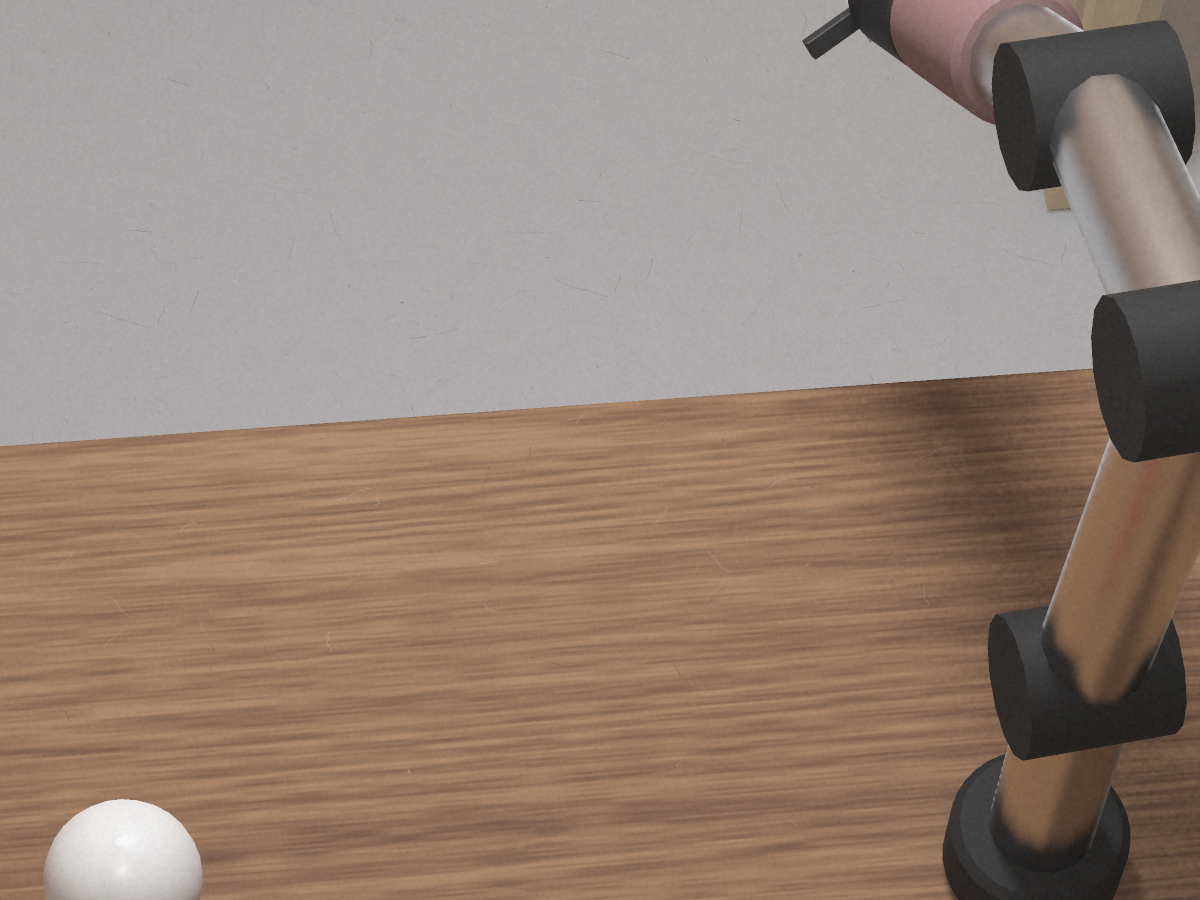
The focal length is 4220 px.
[request] How much distance separates the camera from the surface at <378, 509>? Reply in plain English.
[reply] Measured from the camera, the surface at <378, 509> is 192 cm away.
[request] Where along the depth axis is the surface at <1098, 772>, counting from the camera? Reply in plain English.
[reply] In camera coordinates, the surface at <1098, 772> has a depth of 173 cm.
[request] How far is the surface at <275, 625> from where the picture was taken? Reply in plain English.
[reply] From the viewpoint of this photo, the surface at <275, 625> is 189 cm away.
